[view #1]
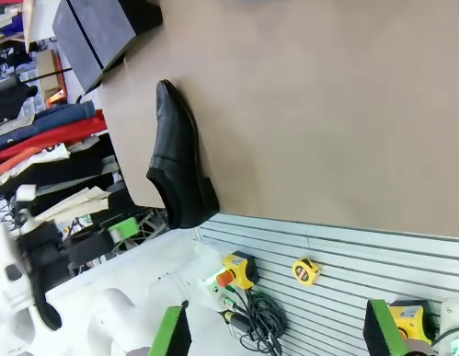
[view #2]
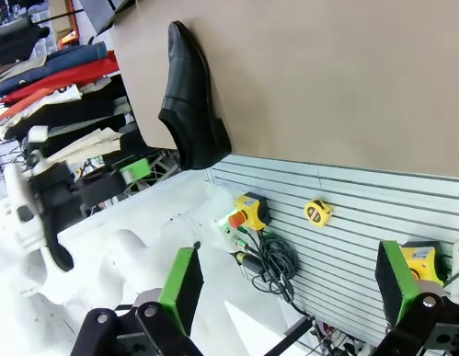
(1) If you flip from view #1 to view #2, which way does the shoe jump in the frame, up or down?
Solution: up
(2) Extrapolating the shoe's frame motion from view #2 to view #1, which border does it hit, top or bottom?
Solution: bottom
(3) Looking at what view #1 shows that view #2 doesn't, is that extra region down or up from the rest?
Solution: up
